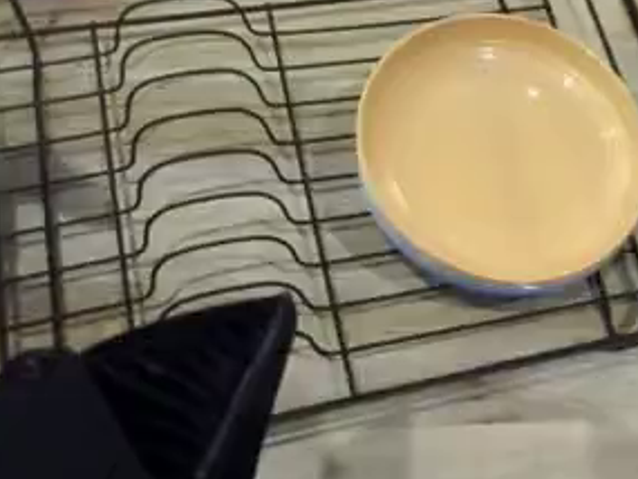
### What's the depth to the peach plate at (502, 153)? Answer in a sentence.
In this image, the depth of the peach plate at (502, 153) is roughly 48.3 centimetres.

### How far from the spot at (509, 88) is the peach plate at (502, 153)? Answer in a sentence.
The spot at (509, 88) lies at a distance from the peach plate at (502, 153) of about 4.5 centimetres.

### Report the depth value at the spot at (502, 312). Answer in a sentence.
From the lens, the spot at (502, 312) is about 48.7 centimetres away.

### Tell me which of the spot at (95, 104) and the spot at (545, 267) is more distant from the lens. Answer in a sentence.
Of the two, the spot at (95, 104) and the spot at (545, 267), the farther is the spot at (95, 104).

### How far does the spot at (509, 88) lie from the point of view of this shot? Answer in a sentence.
The range from the camera to the spot at (509, 88) is 49.7 centimetres.

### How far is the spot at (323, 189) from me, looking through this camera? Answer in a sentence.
The camera sees the spot at (323, 189) at a depth of 51.9 centimetres.

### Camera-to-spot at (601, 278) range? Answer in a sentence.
The spot at (601, 278) lies at roughly 49.7 centimetres from the camera.

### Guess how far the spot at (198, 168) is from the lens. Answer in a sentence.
The spot at (198, 168) has a depth from the camera of 52.7 centimetres.

